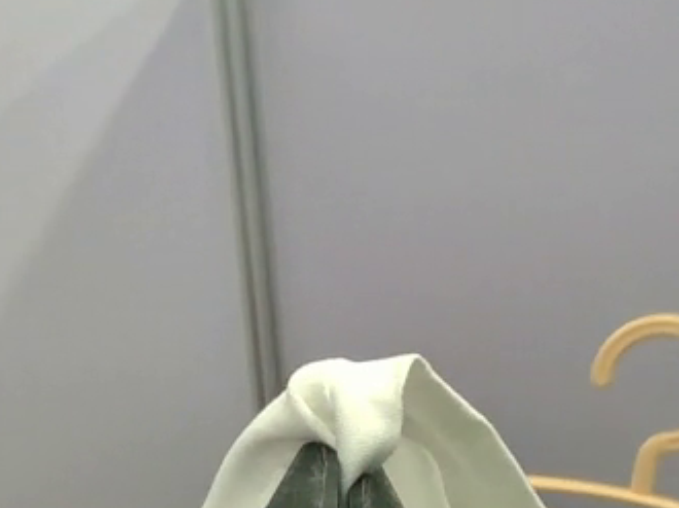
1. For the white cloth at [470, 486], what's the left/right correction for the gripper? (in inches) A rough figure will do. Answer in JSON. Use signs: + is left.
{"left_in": -1}
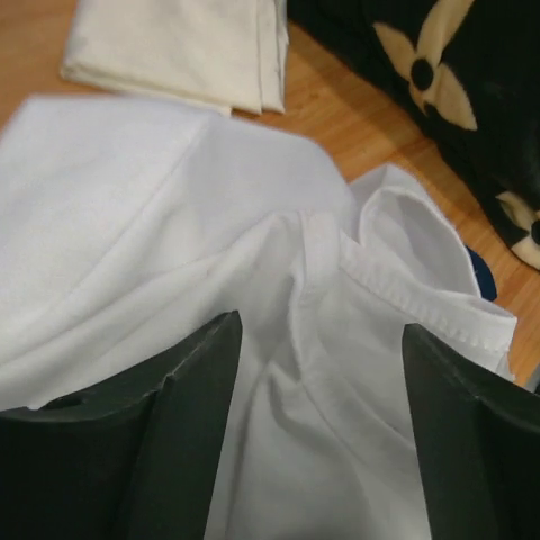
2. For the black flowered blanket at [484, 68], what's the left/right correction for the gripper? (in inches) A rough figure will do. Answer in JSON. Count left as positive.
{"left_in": -6}
